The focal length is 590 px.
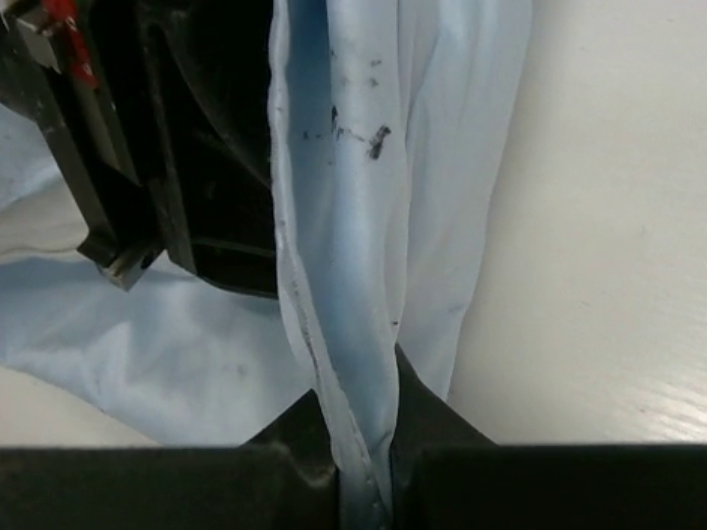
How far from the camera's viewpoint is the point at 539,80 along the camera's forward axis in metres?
0.233

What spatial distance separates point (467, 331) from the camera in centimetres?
21.3

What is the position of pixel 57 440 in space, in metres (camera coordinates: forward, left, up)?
(0.292, 0.143, -0.085)

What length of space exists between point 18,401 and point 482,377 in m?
0.248

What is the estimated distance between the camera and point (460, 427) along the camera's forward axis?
88 mm

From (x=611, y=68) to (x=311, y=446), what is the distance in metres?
0.201

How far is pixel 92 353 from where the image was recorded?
0.276 meters

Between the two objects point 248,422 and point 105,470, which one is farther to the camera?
point 248,422

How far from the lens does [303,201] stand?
0.338 feet

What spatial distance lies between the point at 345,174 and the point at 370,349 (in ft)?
0.097

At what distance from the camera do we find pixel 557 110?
225 mm

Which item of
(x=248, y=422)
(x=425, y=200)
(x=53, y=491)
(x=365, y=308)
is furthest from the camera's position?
(x=248, y=422)

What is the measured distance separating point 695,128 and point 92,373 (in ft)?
0.877

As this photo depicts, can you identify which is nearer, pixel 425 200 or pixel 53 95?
pixel 53 95

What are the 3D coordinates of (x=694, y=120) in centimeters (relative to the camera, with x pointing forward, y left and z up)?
(19.9, -11.9, 5.0)

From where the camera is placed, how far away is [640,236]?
0.641ft

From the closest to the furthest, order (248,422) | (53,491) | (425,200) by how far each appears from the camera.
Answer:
(53,491), (425,200), (248,422)

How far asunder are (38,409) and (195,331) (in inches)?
4.43

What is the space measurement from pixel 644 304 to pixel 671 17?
0.371 ft

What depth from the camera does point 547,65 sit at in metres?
0.233

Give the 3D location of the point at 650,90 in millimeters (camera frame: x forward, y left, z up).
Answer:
(210, -109, 64)

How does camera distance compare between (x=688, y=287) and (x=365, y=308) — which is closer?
(x=365, y=308)

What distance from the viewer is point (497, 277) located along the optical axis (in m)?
0.215
